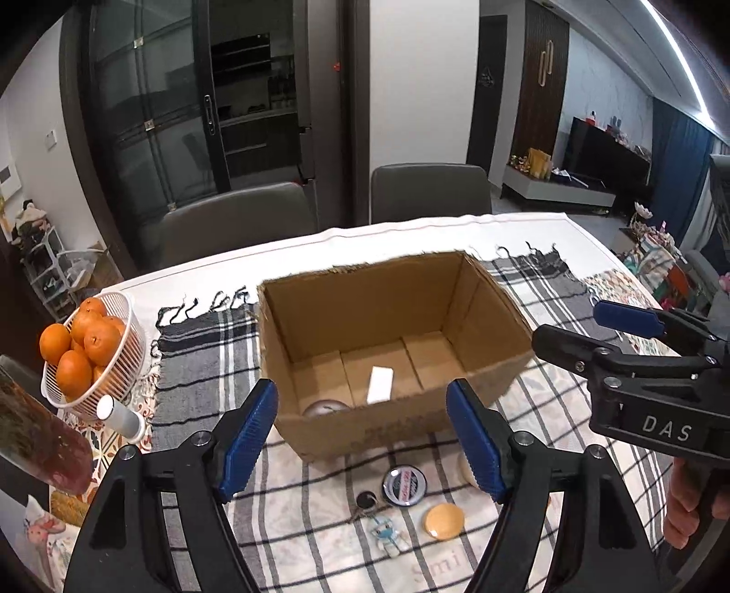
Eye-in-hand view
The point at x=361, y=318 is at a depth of 337 millimeters.
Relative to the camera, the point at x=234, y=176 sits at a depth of 2745 millimeters.
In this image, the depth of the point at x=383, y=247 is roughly 564 millimeters.
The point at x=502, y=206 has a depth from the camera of 2328 millimeters.
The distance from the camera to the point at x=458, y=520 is 202 millimeters.
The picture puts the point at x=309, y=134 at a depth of 1304 millimeters.
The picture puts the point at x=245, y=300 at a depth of 460 millimeters.
